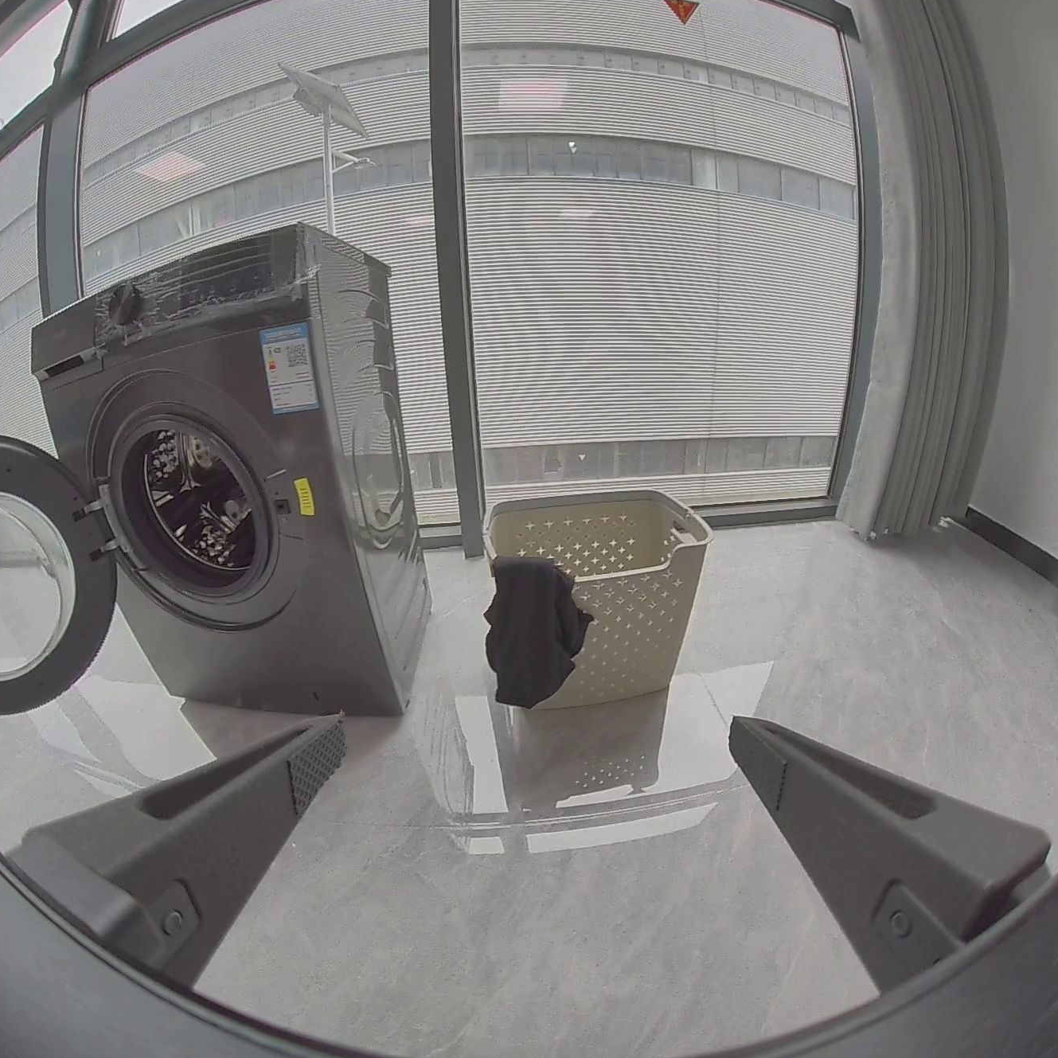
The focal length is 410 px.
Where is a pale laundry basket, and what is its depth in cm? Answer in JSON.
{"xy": [629, 549], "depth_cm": 88.9}
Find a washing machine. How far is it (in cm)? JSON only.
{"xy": [236, 596], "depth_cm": 60.7}
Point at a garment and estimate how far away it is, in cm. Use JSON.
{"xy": [538, 630], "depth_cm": 58.8}
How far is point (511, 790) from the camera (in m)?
0.603
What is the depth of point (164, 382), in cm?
45.8
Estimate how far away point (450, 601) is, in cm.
110.6
